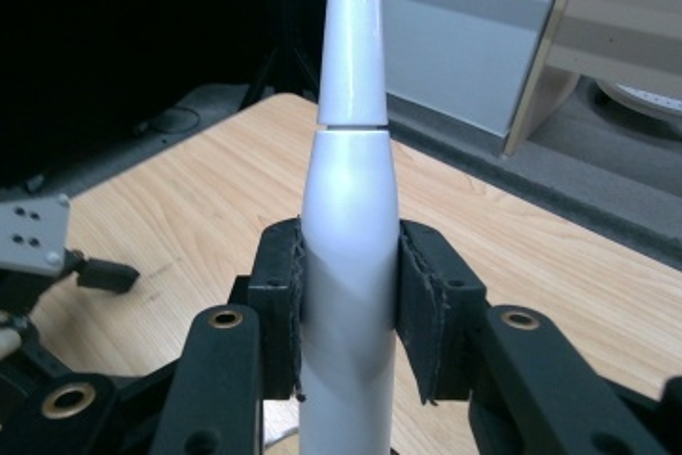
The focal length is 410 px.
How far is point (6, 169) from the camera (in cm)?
123.4
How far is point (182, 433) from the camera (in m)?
0.05
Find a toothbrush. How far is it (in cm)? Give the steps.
Pixel: (349, 285)
Opposite edges: (301, 226), (398, 228)
Apparent size = √((398 − 301)² + (228 − 226)²) = 97 px
True size ≈ 2.2 cm
Distance from the camera = focal length × true size / apparent size = 410 × 2.2 / 97 = 9.3 cm
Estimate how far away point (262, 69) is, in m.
1.31
